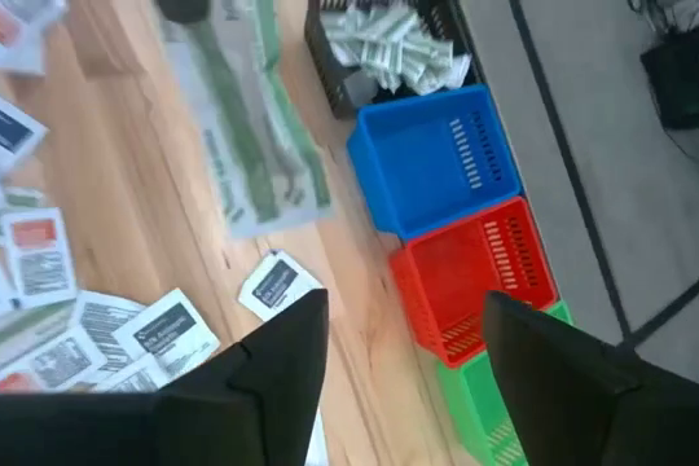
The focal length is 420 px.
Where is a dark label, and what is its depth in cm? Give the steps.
Location: (276, 284)
Edges: (261, 302), (289, 268)
Apparent size = sqrt((289 - 261)^2 + (302 - 268)^2) = 44 px
Physical size: about 3.5 cm
Distance from the camera = focal length * physical size / apparent size = 420 * 3.5 / 44 = 33.4 cm
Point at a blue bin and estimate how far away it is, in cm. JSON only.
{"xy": [427, 141], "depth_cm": 43.7}
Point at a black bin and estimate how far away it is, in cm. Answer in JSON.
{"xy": [445, 23], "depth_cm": 41.8}
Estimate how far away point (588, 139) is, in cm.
204.1
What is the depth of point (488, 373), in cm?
43.3
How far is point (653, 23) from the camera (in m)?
2.507
